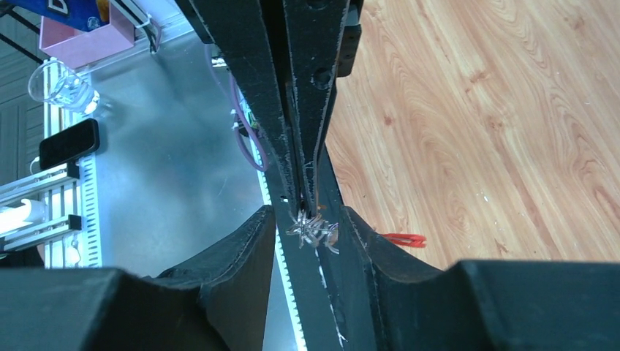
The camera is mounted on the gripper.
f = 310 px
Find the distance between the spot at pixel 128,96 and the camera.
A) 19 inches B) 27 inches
B
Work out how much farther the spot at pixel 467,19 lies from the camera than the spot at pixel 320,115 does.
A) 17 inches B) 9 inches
A
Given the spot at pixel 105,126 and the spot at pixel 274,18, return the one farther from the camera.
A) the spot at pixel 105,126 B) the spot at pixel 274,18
A
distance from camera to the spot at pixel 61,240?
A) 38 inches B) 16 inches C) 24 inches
C
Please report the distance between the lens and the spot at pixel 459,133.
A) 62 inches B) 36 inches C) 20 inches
C
